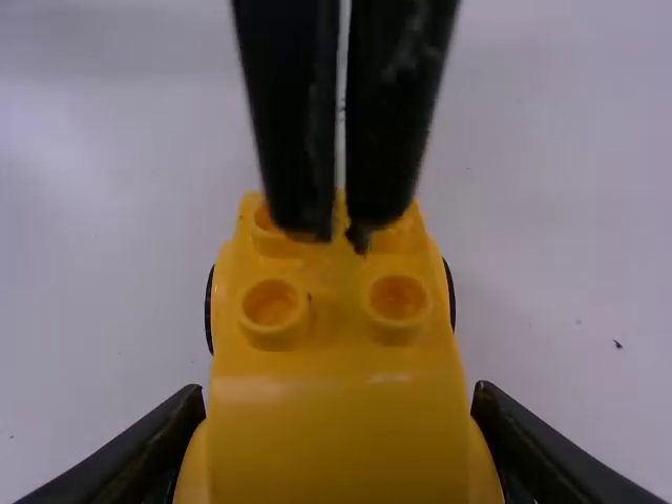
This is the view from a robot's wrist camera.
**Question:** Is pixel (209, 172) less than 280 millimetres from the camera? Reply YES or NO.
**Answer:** YES

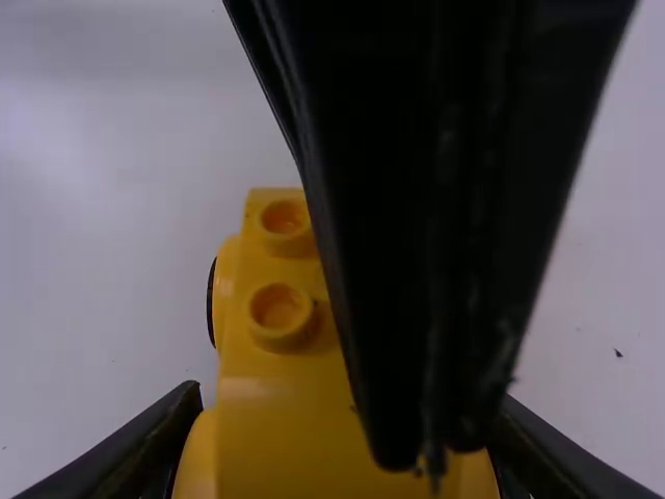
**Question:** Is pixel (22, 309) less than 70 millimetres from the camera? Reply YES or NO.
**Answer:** NO

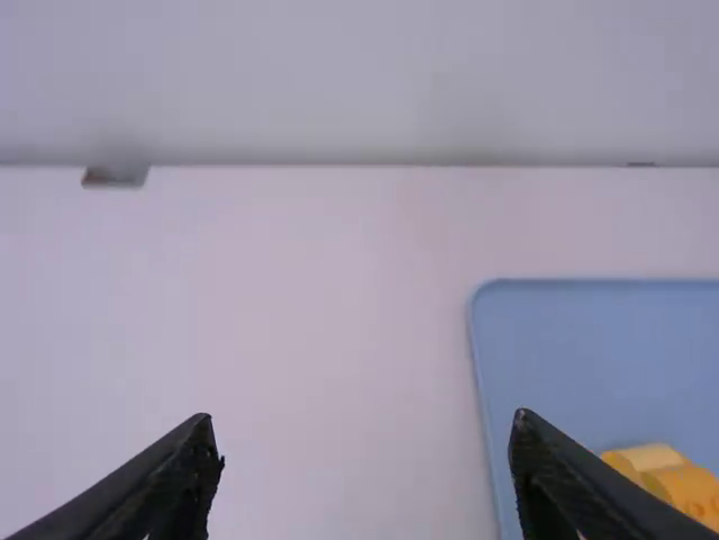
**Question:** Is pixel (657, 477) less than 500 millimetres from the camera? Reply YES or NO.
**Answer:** YES

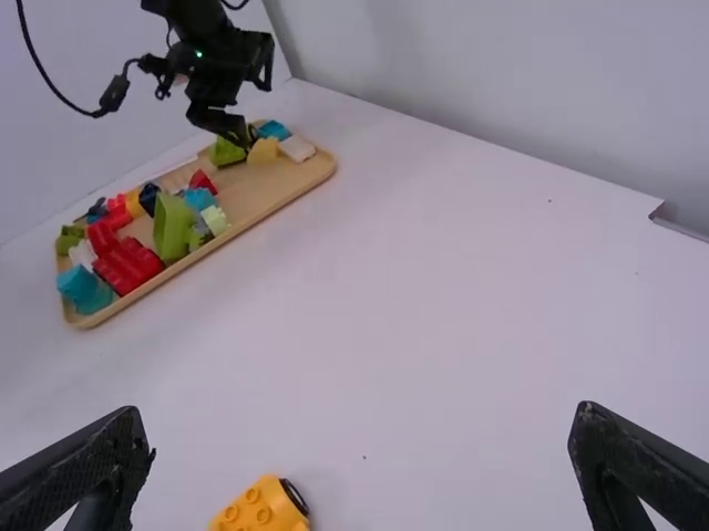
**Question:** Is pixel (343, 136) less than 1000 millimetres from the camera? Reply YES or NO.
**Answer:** YES

